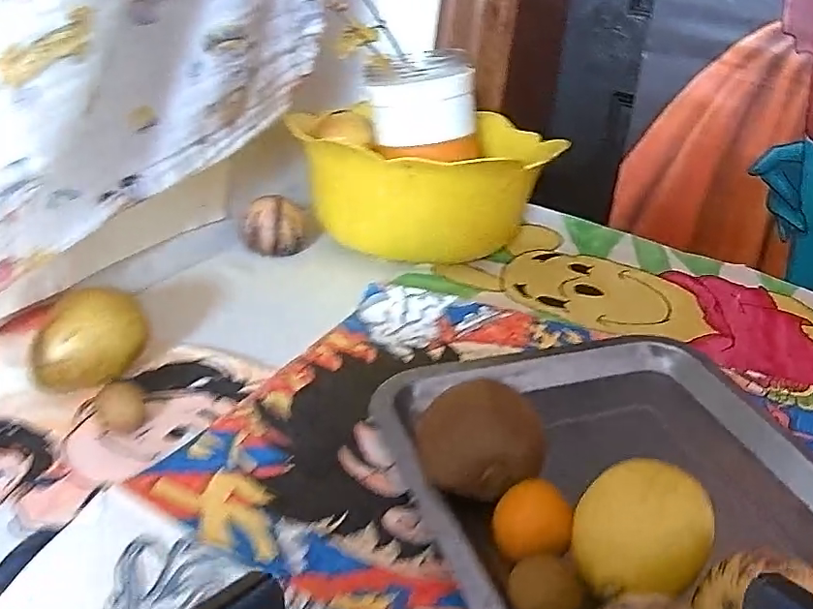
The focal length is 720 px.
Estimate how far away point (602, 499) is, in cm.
26.8
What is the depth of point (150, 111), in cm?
37.6
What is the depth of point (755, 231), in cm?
85.2
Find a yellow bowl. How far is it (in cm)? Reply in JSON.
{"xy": [423, 188], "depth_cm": 47.7}
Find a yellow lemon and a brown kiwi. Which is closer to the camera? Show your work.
Yellow lemon: at (641, 528), depth ≈ 25.8 cm
Brown kiwi: at (482, 438), depth ≈ 30.3 cm
Compare the depths: 25.8 < 30.3
Closer to the camera: yellow lemon
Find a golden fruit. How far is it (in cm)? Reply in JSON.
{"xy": [87, 338], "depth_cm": 31.8}
